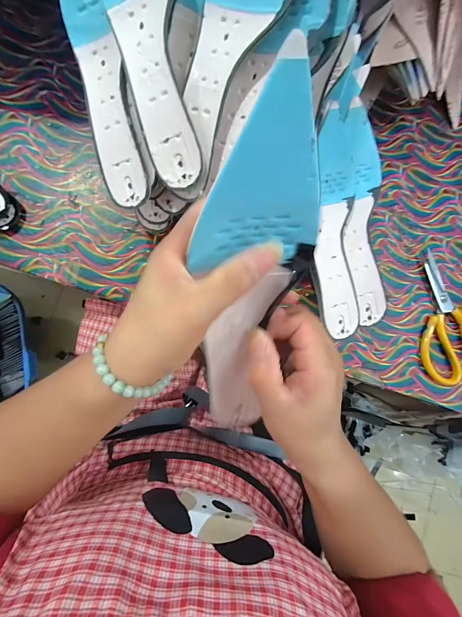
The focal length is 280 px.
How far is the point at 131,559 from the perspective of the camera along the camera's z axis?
189 mm

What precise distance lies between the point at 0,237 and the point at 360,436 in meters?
1.212

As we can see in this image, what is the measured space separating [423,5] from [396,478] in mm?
1370

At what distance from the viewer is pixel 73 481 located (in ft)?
1.160

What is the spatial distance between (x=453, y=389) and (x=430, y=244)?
21.7 cm

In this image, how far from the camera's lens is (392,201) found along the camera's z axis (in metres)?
0.422

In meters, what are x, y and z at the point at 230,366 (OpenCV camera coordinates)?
(0.000, 0.045, 0.219)

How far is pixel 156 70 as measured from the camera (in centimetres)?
24.3

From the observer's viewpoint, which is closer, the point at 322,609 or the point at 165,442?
the point at 322,609

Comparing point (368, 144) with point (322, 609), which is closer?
point (322, 609)

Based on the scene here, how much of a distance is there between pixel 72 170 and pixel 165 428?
37.9 cm

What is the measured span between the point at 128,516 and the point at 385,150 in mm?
559

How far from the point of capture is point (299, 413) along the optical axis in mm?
194

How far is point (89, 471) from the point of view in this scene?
0.347 m

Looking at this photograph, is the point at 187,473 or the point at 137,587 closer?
the point at 137,587

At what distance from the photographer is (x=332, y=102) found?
1.015 ft

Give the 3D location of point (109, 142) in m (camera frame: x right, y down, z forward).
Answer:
(-0.123, -0.167, 0.280)

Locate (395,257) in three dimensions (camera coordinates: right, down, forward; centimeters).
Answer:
(24.5, -7.6, 41.4)

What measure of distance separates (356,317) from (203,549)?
0.279m

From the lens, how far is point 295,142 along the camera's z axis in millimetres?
127

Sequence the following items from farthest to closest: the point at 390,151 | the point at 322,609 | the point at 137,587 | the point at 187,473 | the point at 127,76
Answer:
the point at 390,151 → the point at 187,473 → the point at 127,76 → the point at 322,609 → the point at 137,587

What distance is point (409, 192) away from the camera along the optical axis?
426 millimetres

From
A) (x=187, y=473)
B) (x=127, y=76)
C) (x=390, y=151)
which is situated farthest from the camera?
(x=390, y=151)
